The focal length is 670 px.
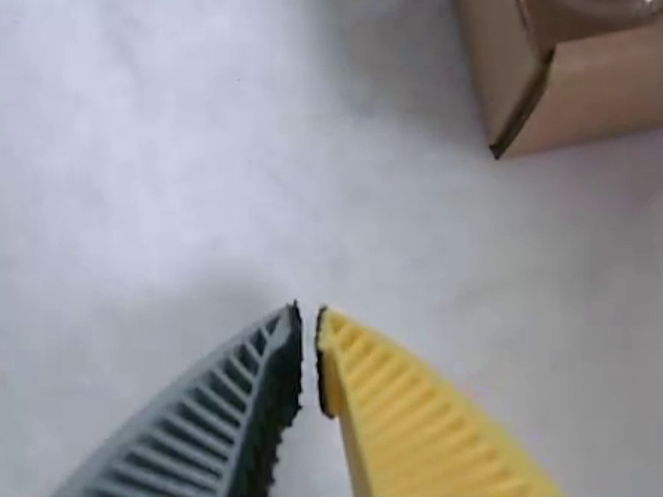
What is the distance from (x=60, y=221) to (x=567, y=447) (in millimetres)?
123

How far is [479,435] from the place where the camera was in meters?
0.096

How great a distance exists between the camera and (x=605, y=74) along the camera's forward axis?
97 mm

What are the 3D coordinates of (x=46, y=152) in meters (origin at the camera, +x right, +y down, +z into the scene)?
(-0.067, -0.023, 0.159)

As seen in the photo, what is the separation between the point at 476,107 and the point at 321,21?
0.042 metres

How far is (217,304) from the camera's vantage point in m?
0.152

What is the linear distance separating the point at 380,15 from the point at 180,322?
85 mm

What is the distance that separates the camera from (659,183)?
146 millimetres

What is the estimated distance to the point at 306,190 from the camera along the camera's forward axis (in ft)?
0.501

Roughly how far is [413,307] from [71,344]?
77mm

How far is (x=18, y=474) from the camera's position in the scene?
6.01 inches

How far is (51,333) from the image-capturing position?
15.5cm

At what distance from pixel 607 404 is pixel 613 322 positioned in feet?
0.056

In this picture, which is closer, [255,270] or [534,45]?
[534,45]

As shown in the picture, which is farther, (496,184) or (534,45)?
(496,184)

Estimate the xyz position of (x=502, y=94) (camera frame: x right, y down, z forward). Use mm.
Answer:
(32, -29, 123)

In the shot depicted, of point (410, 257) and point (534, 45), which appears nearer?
point (534, 45)

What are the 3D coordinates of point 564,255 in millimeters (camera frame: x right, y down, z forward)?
(51, 2, 146)

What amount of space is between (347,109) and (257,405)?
78 mm

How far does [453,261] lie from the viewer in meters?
0.148

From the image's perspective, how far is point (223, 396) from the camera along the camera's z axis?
103mm
